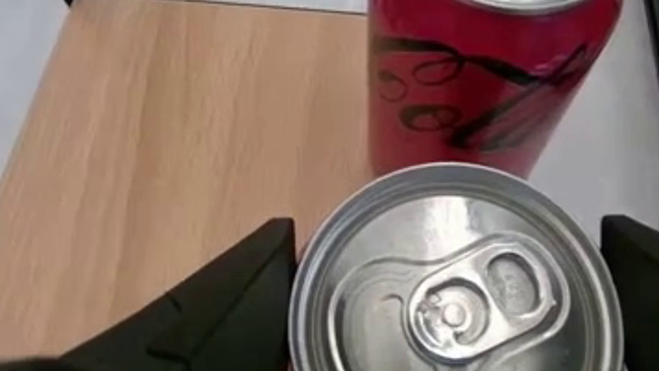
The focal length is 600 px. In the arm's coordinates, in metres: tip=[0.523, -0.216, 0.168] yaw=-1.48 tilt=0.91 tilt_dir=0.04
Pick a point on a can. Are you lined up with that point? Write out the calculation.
Can: at (455, 312)
Going straight down, the gripper lands at: (447, 256)
Error right in the image: about 0.000 m
Error up in the image: about -0.013 m
Image right, in the arm's axes = (cos(yaw), sin(yaw)) = (cos(-1.48), sin(-1.48)) = (0.091, -0.996)
Image up, in the arm's axes = (-sin(yaw), cos(yaw)) = (0.996, 0.091)
Move = error right * image right + error up * image up = 0.000 * (0.091, -0.996) + (-0.013) * (0.996, 0.091) = (-0.013, -0.001) m
New position = tip + move = (0.523, -0.216) + (-0.013, -0.001) = (0.510, -0.217) m
Length of the move = sqrt((-0.013)^2 + (-0.001)^2) = 0.013 m
Lined up (within 0.02 m)? 0.013 < 0.02, so yes
